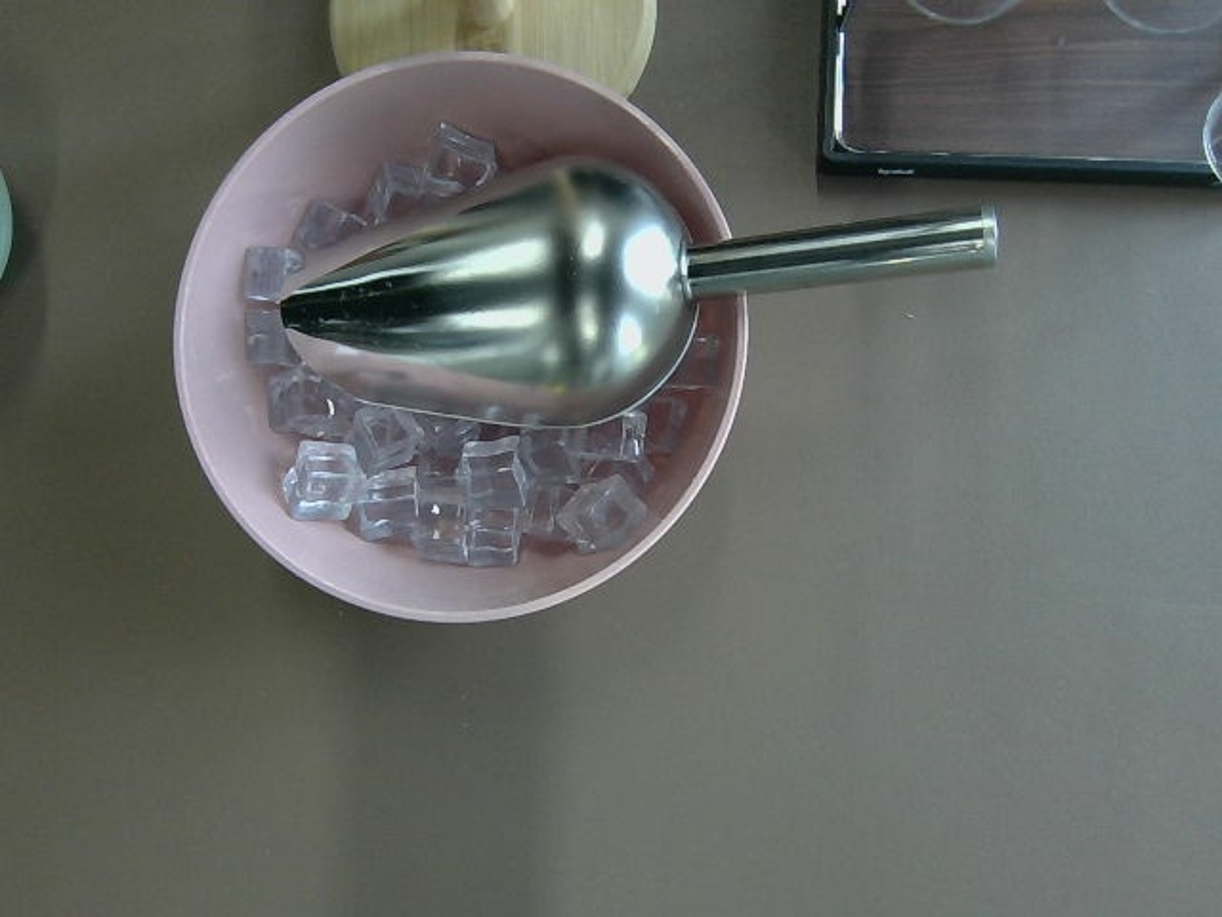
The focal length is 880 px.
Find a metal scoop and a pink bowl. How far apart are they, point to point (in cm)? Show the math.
Metal scoop: pixel (531, 304), depth ≈ 29.2 cm
Pink bowl: pixel (541, 113), depth ≈ 33.0 cm
Offset across the image ≈ 7.8 cm
Depth offset = 33.0 − 29.2 = 3.8 cm
Straight-line distance = √(offset across the image² + depth offset²) = √(7.8² + 3.8²) = 8.7 cm
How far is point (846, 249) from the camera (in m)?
0.274
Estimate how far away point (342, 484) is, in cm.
33.6
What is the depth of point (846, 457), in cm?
39.4
